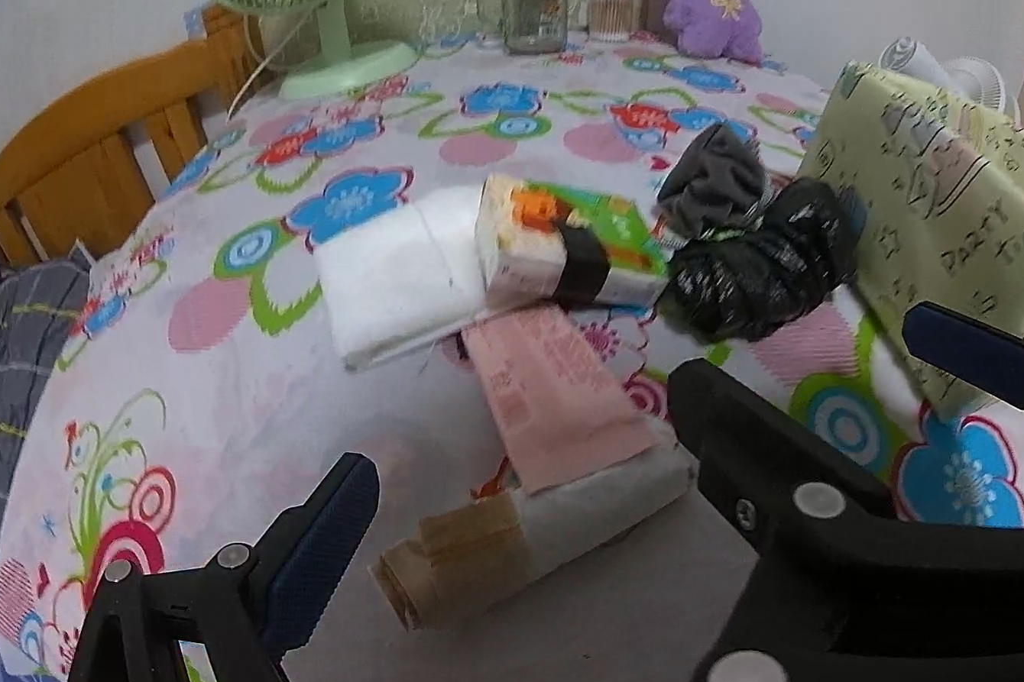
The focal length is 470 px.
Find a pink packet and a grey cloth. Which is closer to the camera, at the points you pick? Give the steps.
Pink packet: pixel (563, 418), depth ≈ 13.4 cm
Grey cloth: pixel (716, 186), depth ≈ 20.1 cm
Depths: 13.4 < 20.1
Closer to the camera: pink packet
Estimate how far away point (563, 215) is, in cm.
18.3
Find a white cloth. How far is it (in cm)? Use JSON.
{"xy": [402, 279], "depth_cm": 17.9}
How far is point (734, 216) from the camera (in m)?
0.221
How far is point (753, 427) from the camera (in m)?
0.072
